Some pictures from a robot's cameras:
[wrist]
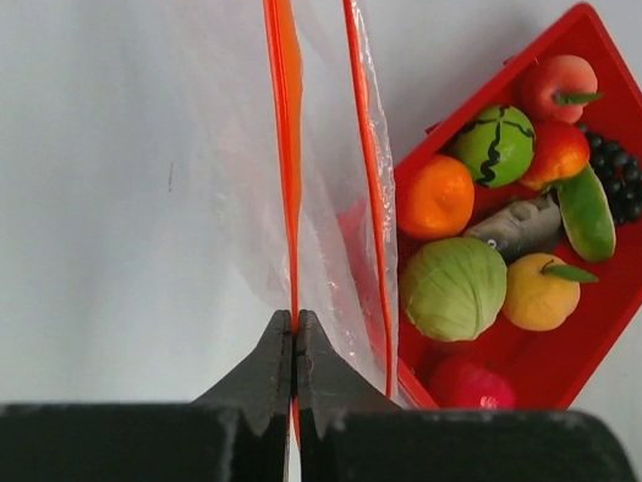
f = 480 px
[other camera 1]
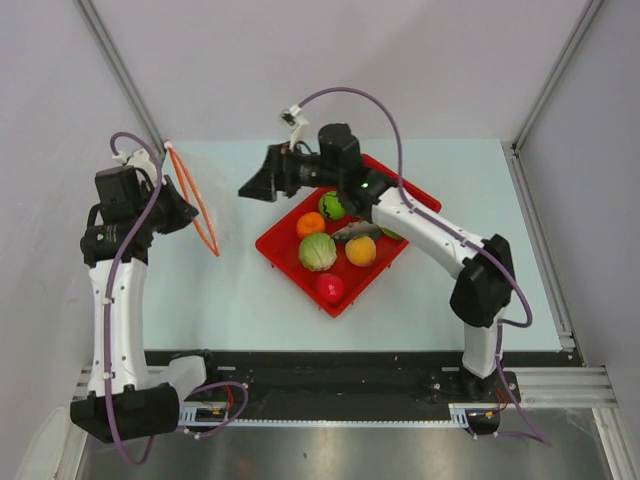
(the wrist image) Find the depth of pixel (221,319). 16.3 inches
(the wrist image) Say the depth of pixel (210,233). 16.3 inches
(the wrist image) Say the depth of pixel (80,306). 14.5 inches
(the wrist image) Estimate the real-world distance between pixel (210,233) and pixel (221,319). 3.0 inches
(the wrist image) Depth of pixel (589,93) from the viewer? 20.1 inches
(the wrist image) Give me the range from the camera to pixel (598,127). 23.0 inches
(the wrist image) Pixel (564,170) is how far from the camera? 19.7 inches
